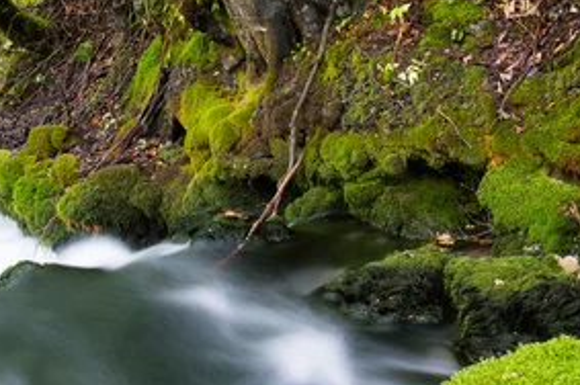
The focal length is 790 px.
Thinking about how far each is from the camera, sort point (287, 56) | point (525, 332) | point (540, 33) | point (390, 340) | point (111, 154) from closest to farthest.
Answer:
point (525, 332) < point (390, 340) < point (540, 33) < point (287, 56) < point (111, 154)

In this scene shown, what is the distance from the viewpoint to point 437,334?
522 cm

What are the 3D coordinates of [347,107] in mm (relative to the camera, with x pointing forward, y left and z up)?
(7421, -544, 803)

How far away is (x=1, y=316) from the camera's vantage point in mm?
6425

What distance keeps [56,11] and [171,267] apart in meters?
7.89

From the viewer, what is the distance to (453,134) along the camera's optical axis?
6.54 m

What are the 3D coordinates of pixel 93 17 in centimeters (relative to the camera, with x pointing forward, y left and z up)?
(1283, 313, 281)

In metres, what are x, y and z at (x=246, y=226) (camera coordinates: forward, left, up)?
(7.28, 0.38, -0.30)

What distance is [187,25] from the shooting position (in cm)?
947

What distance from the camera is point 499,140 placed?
6.23 meters

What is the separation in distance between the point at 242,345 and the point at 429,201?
195 centimetres

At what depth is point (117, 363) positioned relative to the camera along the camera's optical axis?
5.68 meters

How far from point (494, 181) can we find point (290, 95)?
8.42 feet

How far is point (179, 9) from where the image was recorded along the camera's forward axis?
9187 millimetres

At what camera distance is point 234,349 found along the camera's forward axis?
5845mm

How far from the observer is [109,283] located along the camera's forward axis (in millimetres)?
7075

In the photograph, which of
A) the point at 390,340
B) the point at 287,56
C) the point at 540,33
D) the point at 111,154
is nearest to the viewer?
the point at 390,340

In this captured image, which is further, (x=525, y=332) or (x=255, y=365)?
(x=255, y=365)

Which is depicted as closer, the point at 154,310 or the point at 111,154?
the point at 154,310

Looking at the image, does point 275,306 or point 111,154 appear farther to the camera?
point 111,154

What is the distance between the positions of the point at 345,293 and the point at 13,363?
2335mm

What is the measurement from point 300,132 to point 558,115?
8.57 ft

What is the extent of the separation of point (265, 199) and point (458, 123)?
2.19 m
